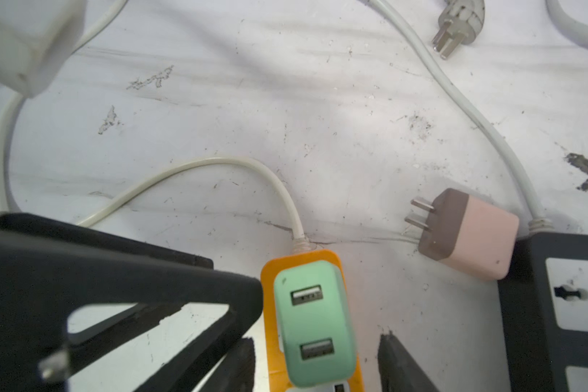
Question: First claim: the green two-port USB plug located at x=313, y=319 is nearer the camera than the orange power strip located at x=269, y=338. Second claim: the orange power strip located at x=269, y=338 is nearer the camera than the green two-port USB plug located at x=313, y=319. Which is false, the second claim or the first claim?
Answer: the second claim

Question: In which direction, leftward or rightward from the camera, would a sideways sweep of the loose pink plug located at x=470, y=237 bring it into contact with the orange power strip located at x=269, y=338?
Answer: leftward

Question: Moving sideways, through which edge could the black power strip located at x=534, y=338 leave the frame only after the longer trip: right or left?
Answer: left

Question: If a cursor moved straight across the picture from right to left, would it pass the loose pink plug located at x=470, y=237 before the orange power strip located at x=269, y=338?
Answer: yes

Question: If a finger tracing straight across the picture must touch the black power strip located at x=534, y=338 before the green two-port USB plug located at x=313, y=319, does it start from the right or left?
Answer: right

